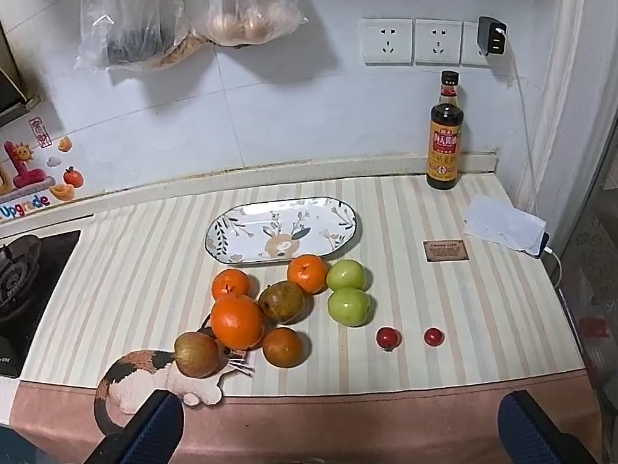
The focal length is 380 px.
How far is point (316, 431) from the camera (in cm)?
48.1
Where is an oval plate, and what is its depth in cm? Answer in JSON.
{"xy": [276, 231], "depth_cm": 71.9}
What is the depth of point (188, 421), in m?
0.50
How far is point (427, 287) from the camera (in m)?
0.62
